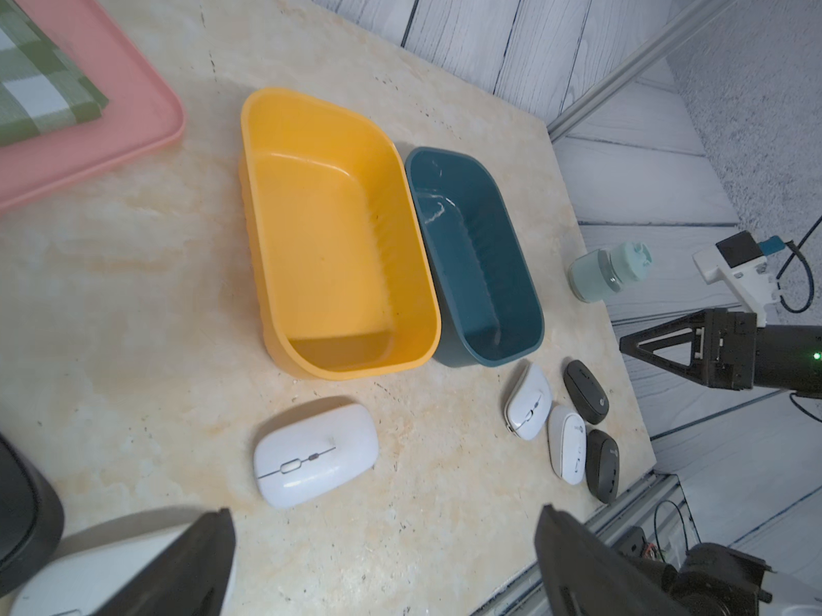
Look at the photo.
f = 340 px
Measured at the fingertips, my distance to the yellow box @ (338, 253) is 29.0 cm.
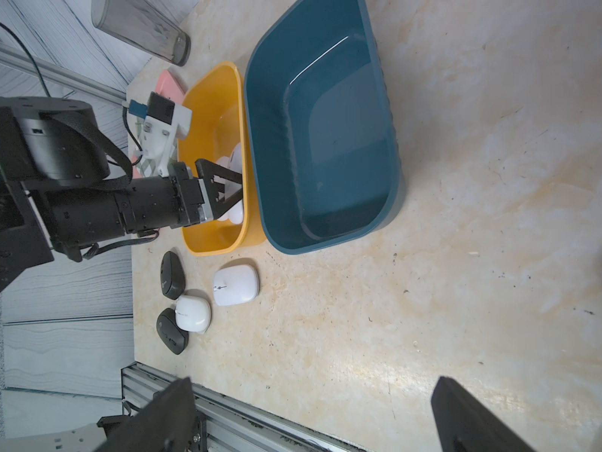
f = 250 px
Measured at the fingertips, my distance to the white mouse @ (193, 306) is 43.0 cm.
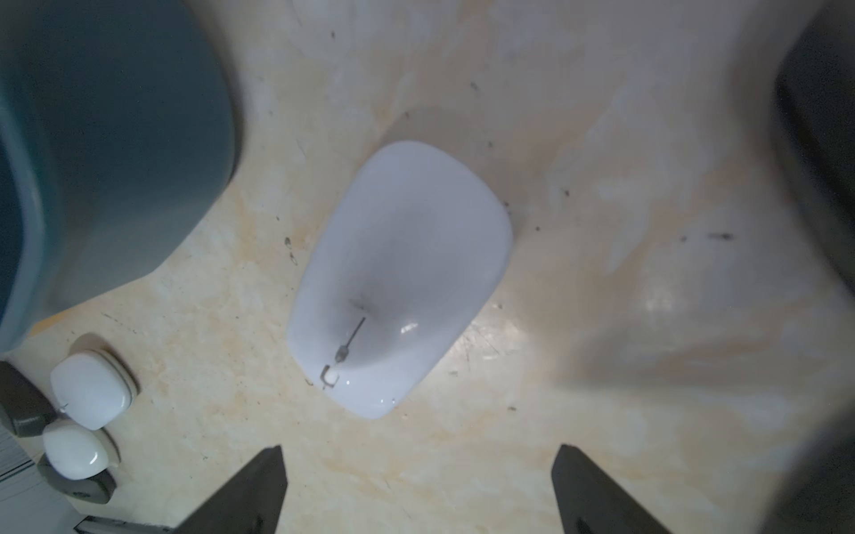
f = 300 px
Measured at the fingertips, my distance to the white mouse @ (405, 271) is 5.4 cm.
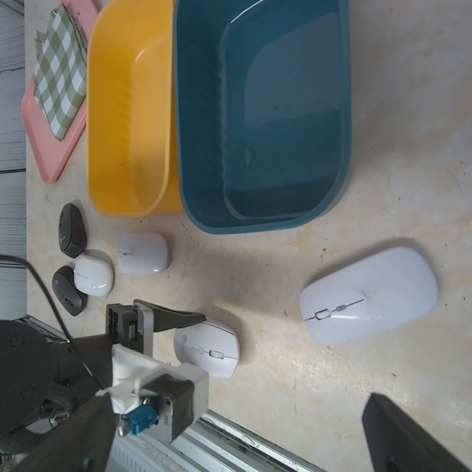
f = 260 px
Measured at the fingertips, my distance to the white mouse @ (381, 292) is 16.2 cm.
